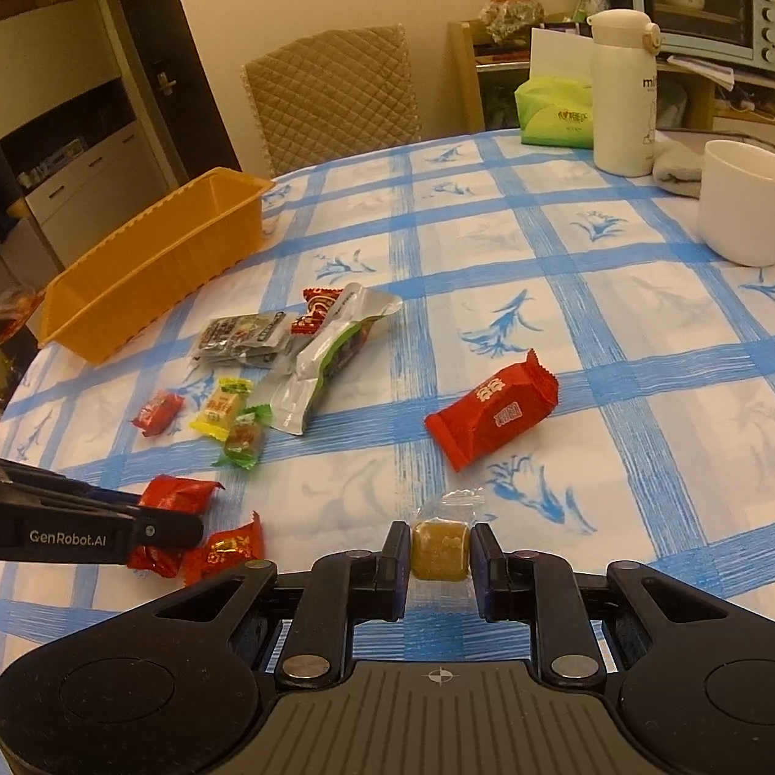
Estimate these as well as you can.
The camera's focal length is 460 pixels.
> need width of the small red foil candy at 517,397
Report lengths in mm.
~30 mm
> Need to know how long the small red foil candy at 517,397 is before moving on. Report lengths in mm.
~64 mm
